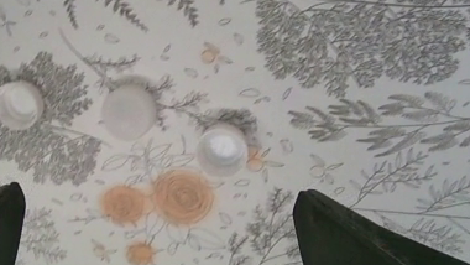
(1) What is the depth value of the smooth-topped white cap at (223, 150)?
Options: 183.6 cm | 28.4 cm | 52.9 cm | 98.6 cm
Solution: 28.4 cm
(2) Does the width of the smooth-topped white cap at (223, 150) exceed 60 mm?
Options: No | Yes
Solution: No
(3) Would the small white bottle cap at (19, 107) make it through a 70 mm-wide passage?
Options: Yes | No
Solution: Yes
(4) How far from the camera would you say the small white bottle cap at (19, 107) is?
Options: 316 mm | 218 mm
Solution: 316 mm
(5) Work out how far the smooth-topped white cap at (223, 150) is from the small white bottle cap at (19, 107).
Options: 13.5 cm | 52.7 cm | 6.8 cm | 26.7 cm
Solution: 13.5 cm
